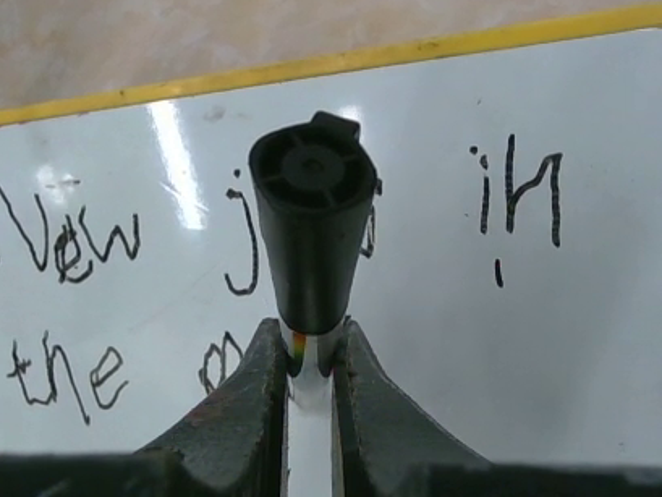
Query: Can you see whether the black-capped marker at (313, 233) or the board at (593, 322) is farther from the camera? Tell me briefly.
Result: Farther: the board
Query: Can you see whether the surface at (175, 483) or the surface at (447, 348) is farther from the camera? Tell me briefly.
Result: Farther: the surface at (447, 348)
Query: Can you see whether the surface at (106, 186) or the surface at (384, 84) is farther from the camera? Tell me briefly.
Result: Farther: the surface at (106, 186)
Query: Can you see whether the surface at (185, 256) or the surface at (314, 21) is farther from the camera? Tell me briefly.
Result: Farther: the surface at (314, 21)
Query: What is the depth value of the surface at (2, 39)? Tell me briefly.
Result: 51.2 centimeters from the camera.
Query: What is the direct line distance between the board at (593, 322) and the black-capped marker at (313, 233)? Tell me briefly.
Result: Around 12.9 centimeters.
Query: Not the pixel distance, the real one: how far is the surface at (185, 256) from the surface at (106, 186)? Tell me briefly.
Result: Close to 3.8 centimeters.
